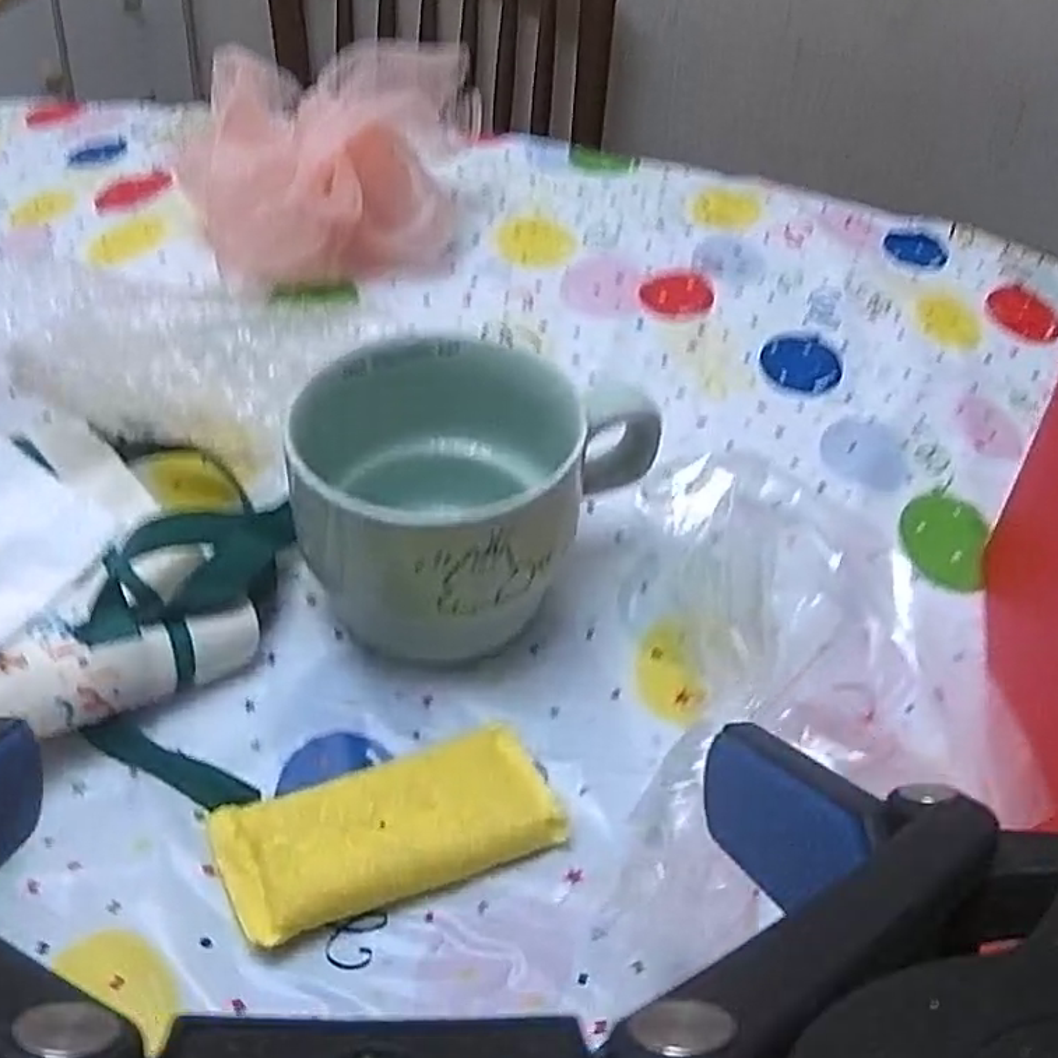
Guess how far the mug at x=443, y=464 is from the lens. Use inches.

13.6

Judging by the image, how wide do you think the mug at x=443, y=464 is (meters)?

0.091

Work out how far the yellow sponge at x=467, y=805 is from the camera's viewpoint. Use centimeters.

26.8

